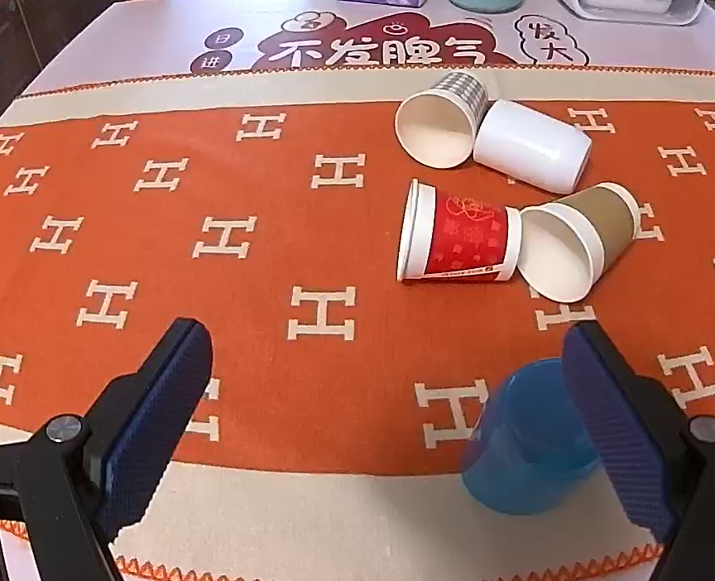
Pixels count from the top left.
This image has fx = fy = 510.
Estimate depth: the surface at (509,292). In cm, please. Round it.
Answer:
~38 centimetres
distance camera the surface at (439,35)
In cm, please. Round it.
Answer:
~62 centimetres
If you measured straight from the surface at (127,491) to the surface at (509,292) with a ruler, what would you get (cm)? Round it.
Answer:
~34 centimetres
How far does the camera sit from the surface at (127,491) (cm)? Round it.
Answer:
~8 centimetres
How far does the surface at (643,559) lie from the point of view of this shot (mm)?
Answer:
~249 millimetres
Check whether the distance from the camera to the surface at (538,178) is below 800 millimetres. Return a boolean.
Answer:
true
